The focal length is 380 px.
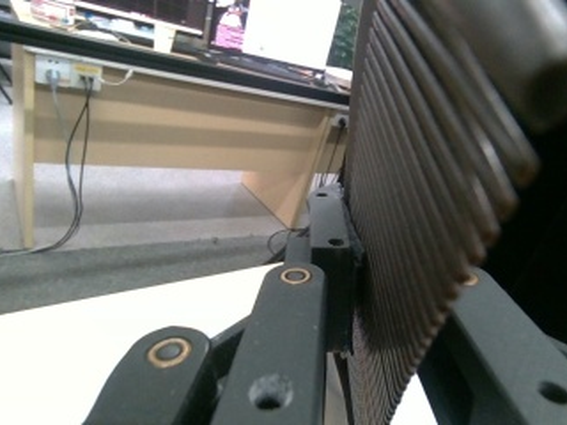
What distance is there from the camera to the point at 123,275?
1.439 m

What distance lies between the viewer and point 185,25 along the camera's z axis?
1.550 m

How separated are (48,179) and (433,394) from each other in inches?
74.28

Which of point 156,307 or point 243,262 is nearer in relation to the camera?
point 156,307

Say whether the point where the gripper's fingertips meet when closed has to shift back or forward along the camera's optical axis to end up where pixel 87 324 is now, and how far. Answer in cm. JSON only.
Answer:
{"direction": "forward", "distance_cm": 26.4}

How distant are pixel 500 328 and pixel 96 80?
4.656 feet

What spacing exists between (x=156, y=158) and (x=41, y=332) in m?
1.214

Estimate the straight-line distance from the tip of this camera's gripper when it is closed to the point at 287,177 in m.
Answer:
1.923

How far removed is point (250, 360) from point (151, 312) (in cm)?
38.6

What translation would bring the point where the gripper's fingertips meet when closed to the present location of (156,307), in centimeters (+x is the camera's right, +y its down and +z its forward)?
(-15.2, 9.4, 30.4)

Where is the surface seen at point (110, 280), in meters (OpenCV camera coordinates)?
(-0.605, 0.241, 1.401)

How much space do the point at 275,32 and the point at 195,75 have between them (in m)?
0.819

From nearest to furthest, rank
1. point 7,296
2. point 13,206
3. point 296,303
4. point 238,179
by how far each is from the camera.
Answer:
point 296,303 < point 7,296 < point 13,206 < point 238,179

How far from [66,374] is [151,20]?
4.817 feet

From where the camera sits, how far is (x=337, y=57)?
6.601 feet

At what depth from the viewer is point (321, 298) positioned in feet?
0.228

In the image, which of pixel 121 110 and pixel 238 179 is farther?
pixel 238 179

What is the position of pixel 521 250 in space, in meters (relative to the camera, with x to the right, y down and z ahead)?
(0.718, 0.115, 1.097)

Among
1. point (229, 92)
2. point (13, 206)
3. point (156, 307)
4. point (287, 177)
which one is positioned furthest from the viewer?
point (287, 177)

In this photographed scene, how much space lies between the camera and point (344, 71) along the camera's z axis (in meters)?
2.084

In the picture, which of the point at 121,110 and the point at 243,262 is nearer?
the point at 121,110

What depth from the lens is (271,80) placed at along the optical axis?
3.936 ft

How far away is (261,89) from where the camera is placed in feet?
3.915

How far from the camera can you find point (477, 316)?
0.202 ft

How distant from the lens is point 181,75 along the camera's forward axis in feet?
3.507

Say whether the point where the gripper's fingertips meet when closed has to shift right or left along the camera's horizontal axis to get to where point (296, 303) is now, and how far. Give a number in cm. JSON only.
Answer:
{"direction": "left", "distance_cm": 1.7}

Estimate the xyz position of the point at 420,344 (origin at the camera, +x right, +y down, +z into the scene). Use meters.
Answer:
(0.021, 0.020, 0.056)
